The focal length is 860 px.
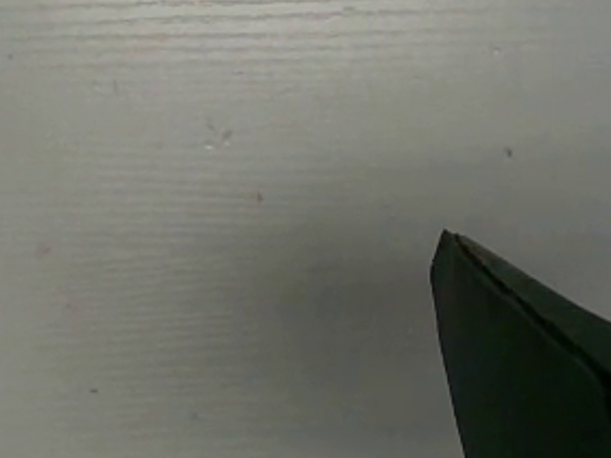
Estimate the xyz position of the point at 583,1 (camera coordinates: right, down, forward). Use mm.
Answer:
(86, -71, 267)

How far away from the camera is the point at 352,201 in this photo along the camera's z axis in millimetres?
283

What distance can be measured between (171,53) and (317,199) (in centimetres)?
6.8

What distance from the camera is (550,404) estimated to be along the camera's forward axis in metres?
0.10

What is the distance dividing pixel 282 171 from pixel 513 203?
7.5 cm

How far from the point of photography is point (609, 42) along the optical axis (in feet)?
0.88

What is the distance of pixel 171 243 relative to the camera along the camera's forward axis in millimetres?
289

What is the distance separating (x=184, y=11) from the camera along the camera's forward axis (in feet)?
0.90

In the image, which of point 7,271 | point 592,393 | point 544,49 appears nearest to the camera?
point 592,393

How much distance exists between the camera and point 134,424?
11.93 inches

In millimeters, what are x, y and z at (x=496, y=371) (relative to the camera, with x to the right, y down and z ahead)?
(26, 19, 120)

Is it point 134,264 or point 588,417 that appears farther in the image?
point 134,264

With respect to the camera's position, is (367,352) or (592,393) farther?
(367,352)

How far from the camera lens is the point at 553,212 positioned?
0.919ft

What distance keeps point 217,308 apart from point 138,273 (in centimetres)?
2.9

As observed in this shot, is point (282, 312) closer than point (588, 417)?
No

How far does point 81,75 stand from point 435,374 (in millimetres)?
155

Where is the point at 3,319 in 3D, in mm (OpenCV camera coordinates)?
(-107, 32, 299)

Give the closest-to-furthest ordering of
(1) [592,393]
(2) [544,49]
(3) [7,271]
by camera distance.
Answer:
(1) [592,393], (2) [544,49], (3) [7,271]

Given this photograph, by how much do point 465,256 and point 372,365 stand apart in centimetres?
16.3

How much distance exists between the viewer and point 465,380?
13.6cm

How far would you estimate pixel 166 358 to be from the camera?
0.30m

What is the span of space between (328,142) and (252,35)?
4.3cm
